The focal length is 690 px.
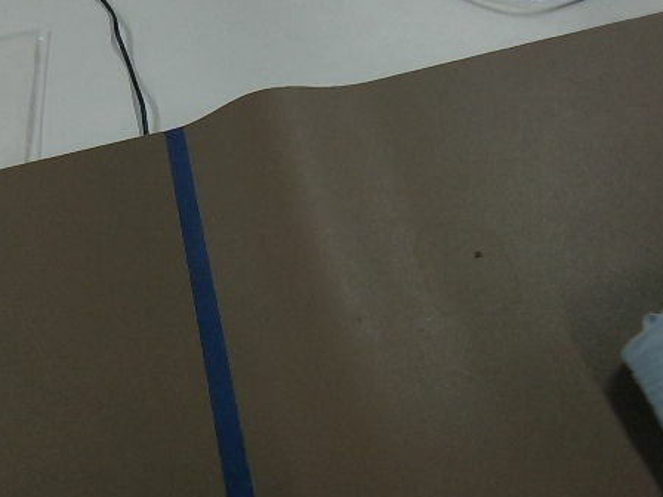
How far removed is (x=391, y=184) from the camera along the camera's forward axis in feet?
1.068

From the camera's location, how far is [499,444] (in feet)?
0.842

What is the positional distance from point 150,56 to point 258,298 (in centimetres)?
31.8

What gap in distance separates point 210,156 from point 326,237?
0.251 feet

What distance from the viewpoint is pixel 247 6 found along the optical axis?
22.30 inches

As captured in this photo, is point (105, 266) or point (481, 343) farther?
point (105, 266)

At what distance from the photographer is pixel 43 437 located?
269 mm

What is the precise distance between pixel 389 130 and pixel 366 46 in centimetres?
21.2

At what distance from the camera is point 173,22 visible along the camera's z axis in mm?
561

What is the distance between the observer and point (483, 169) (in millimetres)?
328

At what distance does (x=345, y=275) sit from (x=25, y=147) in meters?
0.311

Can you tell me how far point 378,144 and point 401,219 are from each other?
46 millimetres

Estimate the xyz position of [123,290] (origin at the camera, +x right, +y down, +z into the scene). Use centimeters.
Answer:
(-9.3, 1.9, 30.3)

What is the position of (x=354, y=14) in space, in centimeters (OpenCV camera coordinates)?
(1.8, -18.7, 55.3)

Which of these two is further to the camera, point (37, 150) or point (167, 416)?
point (37, 150)

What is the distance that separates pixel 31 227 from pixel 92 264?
1.60 inches

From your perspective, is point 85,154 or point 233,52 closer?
point 85,154

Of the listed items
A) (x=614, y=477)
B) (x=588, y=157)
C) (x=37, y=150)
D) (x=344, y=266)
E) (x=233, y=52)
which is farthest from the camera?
(x=233, y=52)

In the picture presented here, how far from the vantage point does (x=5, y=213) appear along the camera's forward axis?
331mm

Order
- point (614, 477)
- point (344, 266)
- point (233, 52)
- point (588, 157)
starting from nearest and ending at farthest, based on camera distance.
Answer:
point (614, 477), point (344, 266), point (588, 157), point (233, 52)

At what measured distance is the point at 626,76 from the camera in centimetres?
35.4

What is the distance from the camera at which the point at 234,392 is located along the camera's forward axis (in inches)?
10.79

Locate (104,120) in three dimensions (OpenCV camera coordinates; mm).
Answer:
(-168, -95, 505)
